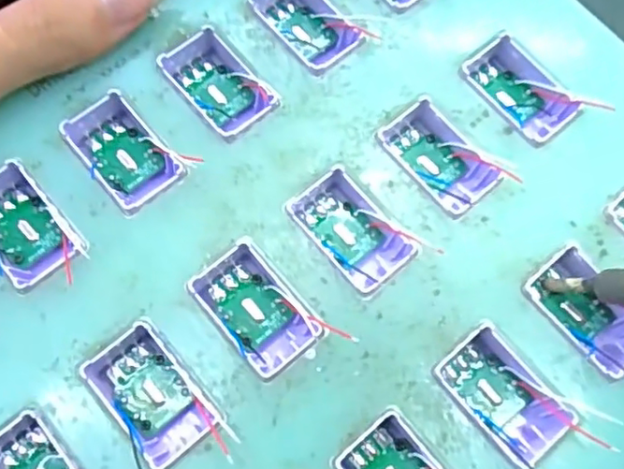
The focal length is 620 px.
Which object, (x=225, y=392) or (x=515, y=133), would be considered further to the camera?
(x=515, y=133)

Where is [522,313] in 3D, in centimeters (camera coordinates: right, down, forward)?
(5.3, 2.0, 15.7)

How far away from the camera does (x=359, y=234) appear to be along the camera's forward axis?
170 mm

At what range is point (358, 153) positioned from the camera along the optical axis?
167mm

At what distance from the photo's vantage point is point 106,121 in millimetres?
175

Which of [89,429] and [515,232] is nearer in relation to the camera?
[89,429]

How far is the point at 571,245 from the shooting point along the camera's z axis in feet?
0.532

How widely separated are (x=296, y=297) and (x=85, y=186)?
0.204 feet

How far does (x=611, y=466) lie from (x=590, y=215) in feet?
0.206

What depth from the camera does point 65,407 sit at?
0.469ft

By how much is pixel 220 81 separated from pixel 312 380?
0.090 meters

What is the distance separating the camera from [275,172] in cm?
16.5

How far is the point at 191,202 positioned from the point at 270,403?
55 millimetres

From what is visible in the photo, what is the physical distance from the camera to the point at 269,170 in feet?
0.541

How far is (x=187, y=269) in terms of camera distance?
0.508 feet

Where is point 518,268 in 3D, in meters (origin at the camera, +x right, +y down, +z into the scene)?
(0.053, 0.009, 0.160)

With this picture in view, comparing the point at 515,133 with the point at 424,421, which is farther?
the point at 515,133

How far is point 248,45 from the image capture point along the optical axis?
17.6cm

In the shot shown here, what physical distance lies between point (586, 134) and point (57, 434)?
15.6 centimetres

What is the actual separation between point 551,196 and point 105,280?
11.8 centimetres

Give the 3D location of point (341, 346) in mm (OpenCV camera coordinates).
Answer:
(7, 27, 152)
